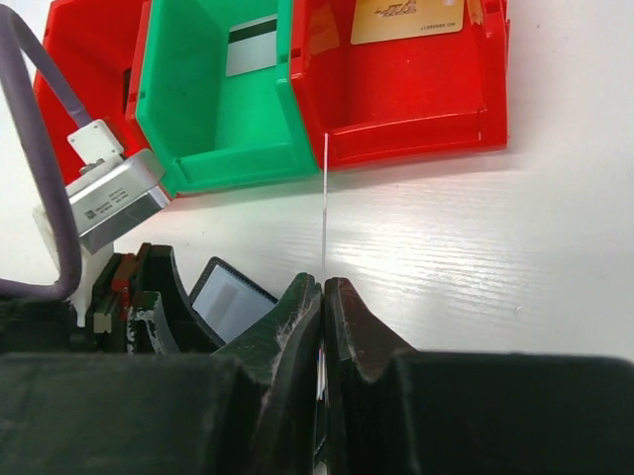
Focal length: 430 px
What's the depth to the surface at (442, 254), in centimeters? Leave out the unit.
27
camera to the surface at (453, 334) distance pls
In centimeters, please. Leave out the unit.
26
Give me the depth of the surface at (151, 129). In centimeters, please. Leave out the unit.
30
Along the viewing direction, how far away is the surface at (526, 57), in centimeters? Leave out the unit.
28
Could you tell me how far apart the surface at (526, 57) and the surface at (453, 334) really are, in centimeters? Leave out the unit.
19
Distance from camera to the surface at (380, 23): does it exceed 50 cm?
Nope.
